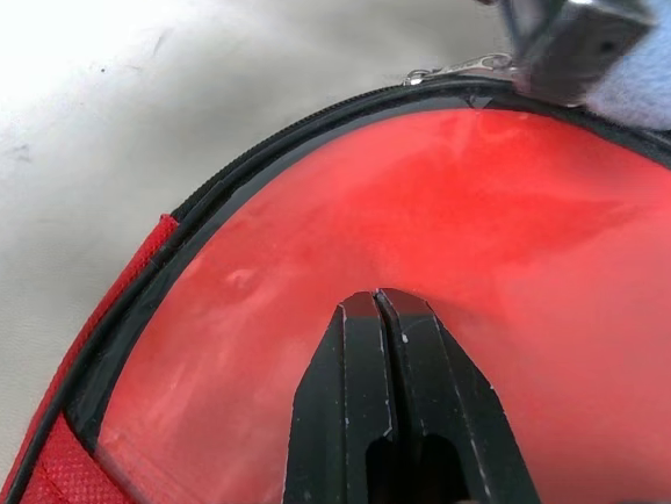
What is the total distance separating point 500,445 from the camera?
0.199 feet

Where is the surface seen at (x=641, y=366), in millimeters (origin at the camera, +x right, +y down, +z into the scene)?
(64, 24, 96)

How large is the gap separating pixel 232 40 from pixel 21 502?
0.473 ft

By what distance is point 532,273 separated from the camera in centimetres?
10.6

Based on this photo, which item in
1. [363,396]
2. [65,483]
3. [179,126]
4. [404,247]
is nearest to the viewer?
[363,396]

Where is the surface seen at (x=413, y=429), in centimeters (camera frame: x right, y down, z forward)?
(1.1, 2.4, 6.2)

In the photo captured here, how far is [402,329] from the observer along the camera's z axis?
0.077 meters

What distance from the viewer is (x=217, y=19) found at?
162 mm

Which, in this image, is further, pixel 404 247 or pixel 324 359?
pixel 404 247

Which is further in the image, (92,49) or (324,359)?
(92,49)

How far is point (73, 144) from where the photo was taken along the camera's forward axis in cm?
14.3

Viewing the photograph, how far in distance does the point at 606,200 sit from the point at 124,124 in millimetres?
141

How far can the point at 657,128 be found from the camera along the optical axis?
10.9cm

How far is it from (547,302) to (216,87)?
118 mm

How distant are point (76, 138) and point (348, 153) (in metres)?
0.090

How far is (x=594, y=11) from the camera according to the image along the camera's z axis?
78 millimetres

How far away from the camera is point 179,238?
111 millimetres

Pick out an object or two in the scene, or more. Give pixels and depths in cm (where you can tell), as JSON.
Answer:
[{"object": "clear panel", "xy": [233, 273]}, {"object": "zip", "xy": [453, 67], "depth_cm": 13.3}]
